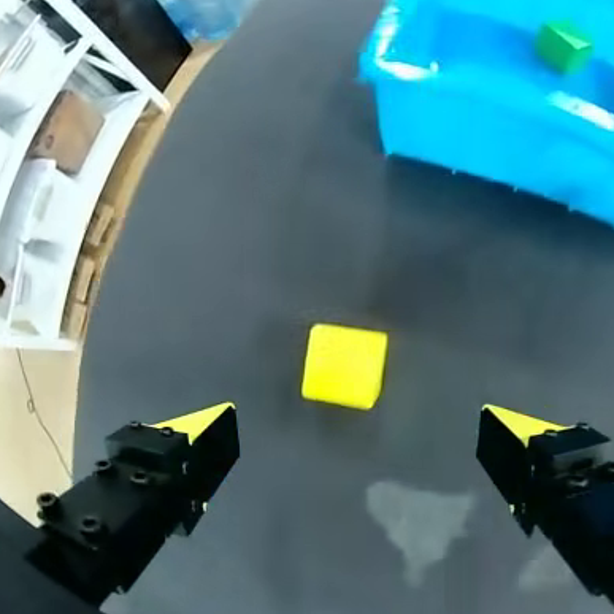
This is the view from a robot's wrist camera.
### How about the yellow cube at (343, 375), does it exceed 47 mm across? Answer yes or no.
no

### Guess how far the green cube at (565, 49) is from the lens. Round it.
0.14 m

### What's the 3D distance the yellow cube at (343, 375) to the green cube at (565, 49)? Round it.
0.24 m

